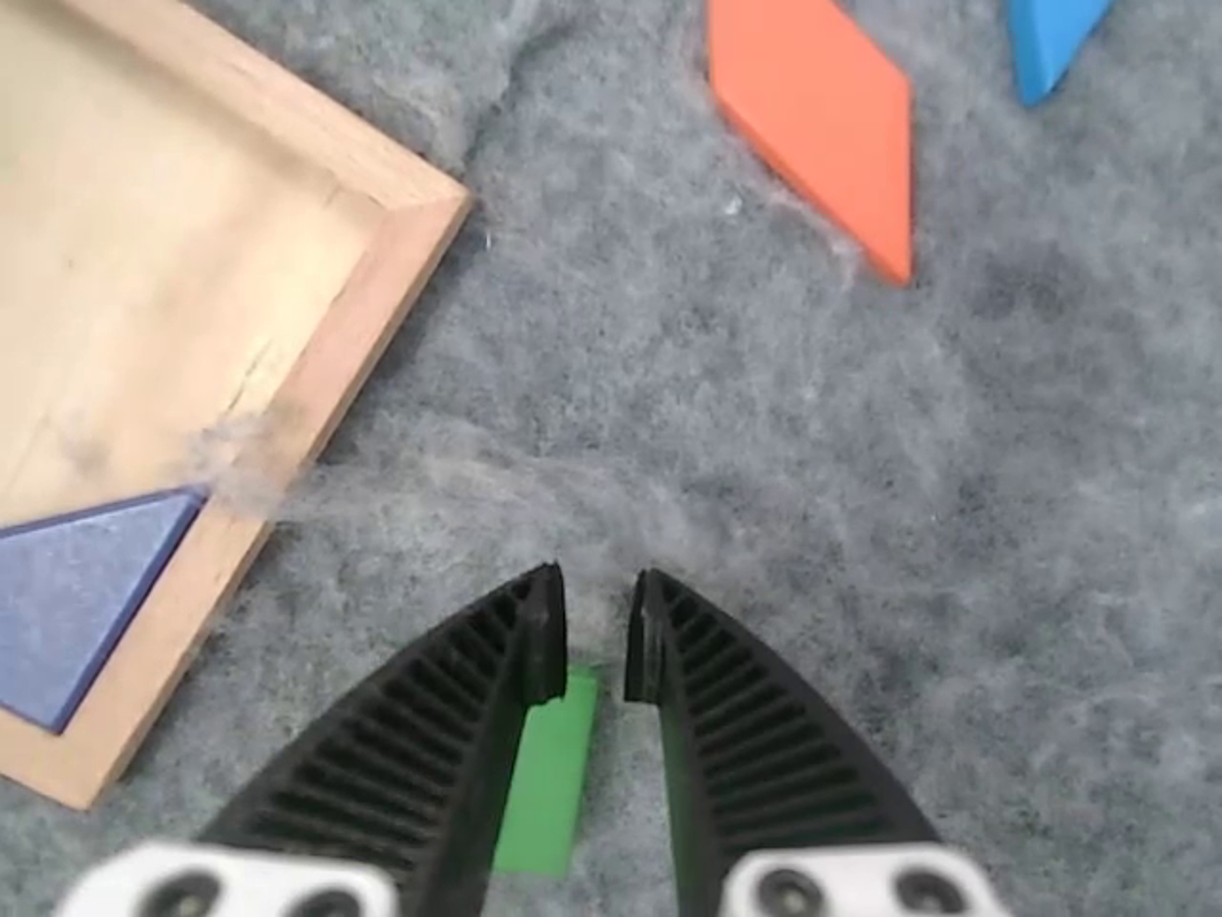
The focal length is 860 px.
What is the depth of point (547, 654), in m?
0.12
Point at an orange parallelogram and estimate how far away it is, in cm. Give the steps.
Position in the image: (812, 113)
Edge pixels: (775, 172), (891, 60)
Apparent span = √((891 − 775)² + (172 − 60)²) = 161 px
Physical span ≈ 2.8 cm
Distance = focal length × physical span / apparent span = 860 × 2.8 / 161 = 15.0 cm
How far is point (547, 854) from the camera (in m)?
0.15
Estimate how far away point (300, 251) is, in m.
0.15
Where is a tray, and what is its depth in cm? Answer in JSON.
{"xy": [363, 268], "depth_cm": 14.5}
